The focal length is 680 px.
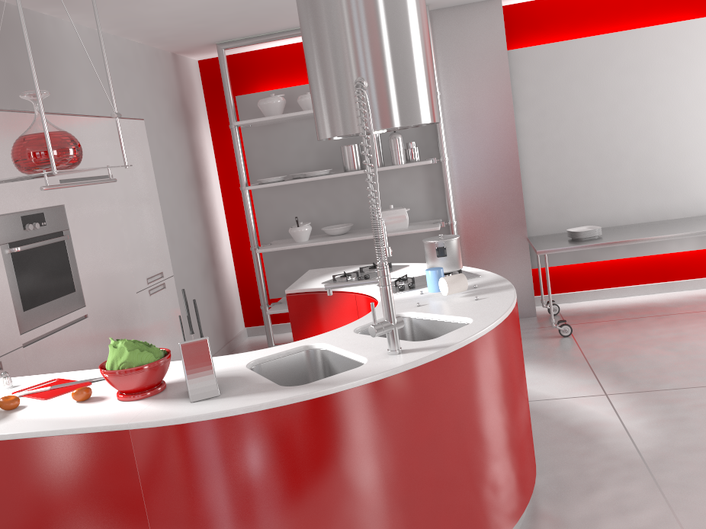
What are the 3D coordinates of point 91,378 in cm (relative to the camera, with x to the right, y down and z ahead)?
(-97, 42, 252)

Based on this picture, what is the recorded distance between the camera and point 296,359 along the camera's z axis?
2522 mm

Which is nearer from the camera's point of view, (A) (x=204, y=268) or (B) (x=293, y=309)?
(B) (x=293, y=309)

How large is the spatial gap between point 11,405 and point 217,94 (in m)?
4.37

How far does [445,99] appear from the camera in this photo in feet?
18.0

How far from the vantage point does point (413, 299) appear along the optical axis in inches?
119

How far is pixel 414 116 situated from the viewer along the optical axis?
3221 mm

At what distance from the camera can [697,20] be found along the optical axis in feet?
16.9

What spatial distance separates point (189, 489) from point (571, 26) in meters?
5.00

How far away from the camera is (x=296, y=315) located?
147 inches

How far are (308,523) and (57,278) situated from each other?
2.34 meters

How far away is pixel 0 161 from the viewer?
3366mm

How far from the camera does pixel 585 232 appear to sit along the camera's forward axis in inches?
198

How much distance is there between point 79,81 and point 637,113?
4114 mm

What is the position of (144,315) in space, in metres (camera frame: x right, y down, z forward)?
(-1.41, 0.34, 4.61)

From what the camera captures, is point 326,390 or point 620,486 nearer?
point 326,390

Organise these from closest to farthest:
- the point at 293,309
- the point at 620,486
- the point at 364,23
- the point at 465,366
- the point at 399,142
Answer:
1. the point at 465,366
2. the point at 620,486
3. the point at 364,23
4. the point at 293,309
5. the point at 399,142

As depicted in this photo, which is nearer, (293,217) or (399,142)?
(399,142)

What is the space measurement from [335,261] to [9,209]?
3.00m

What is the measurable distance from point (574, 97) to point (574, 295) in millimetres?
1711

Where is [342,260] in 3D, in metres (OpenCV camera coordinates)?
(-0.09, -0.04, 5.93)

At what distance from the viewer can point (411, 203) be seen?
5744 mm

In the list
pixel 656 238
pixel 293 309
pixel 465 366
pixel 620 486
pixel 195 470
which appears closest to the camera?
pixel 195 470
